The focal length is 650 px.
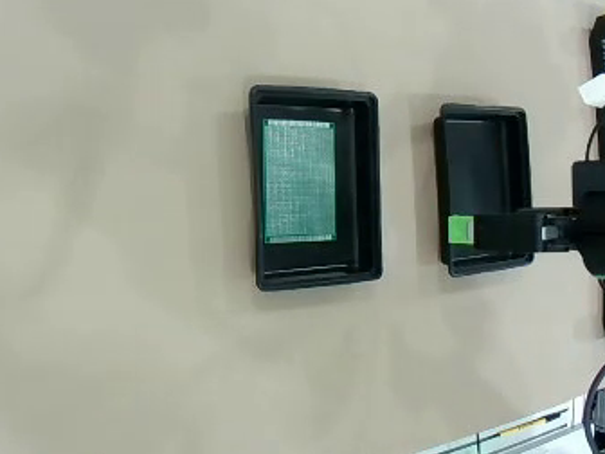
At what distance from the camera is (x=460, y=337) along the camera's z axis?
0.74 metres

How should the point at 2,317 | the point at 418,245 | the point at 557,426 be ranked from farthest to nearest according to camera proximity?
the point at 557,426 → the point at 418,245 → the point at 2,317

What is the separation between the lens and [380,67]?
681 mm

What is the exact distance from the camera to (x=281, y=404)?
0.63 m

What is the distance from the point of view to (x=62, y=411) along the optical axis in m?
0.53

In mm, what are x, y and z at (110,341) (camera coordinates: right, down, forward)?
(-169, 100, 548)

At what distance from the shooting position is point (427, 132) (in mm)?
712

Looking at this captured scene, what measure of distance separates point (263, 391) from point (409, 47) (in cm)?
40.2

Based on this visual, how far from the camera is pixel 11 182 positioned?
505mm

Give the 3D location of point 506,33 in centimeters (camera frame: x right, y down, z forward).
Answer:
(26.0, -24.8, 77.4)

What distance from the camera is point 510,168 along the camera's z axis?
769 mm

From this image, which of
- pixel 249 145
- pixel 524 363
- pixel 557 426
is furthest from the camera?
pixel 557 426

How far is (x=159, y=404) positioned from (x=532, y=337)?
49.4 cm

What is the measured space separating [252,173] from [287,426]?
0.837 ft

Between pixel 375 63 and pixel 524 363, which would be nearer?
pixel 375 63

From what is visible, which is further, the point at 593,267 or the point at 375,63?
the point at 375,63

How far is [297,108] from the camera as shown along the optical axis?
631 mm

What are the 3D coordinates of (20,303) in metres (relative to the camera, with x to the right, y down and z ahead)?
(-0.238, 0.062, 0.510)

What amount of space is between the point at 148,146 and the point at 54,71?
108 millimetres

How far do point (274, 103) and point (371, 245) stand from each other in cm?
17.2

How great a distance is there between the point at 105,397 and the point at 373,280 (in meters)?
0.28

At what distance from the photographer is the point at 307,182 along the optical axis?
2.096 ft
